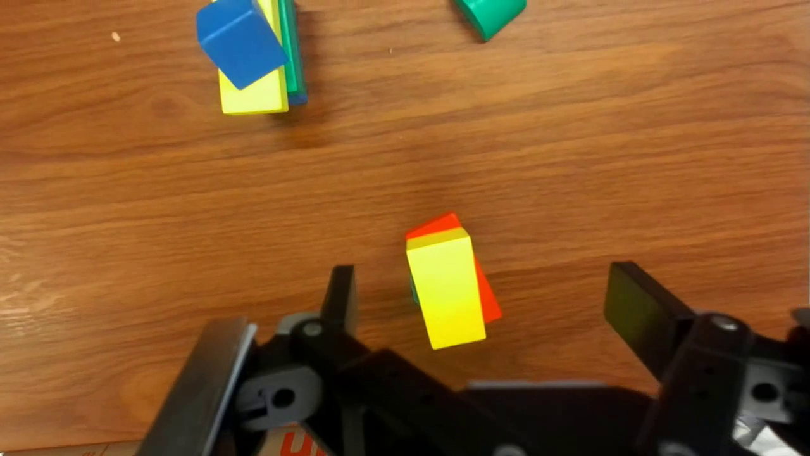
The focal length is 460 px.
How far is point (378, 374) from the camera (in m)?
0.090
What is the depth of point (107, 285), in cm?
32.5
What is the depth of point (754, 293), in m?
0.316
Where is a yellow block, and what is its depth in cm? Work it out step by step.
Location: (448, 291)
Edges: (418, 294), (477, 282)
Span in pixels = √((477 − 418)² + (294 − 282)²) = 60 px
Physical span ≈ 3.1 cm
Distance = focal length × physical span ÷ span in pixels = 460 × 3.1 ÷ 60 = 23.8 cm
